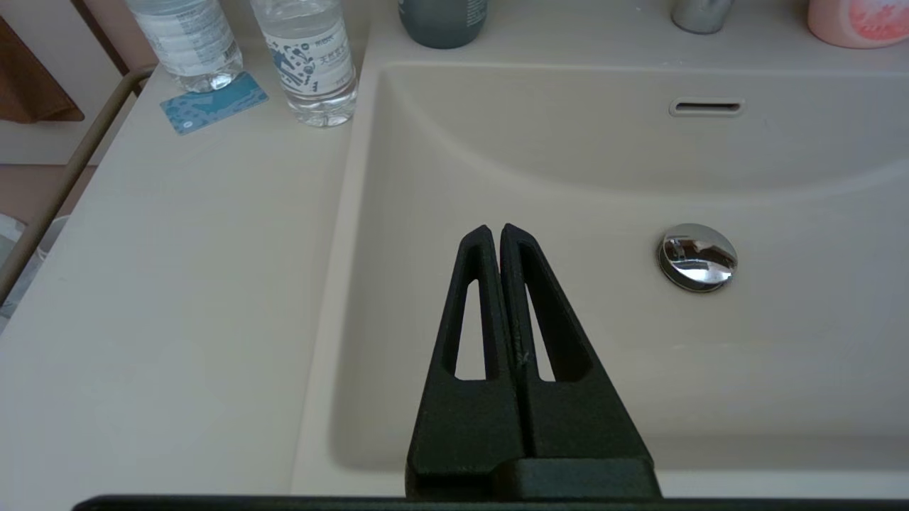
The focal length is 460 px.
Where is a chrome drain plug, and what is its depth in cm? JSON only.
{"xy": [698, 257], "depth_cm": 41.7}
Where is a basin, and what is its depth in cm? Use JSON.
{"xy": [567, 177], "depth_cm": 45.9}
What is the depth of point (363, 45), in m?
0.440
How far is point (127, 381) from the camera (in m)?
0.295
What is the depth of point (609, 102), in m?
0.410
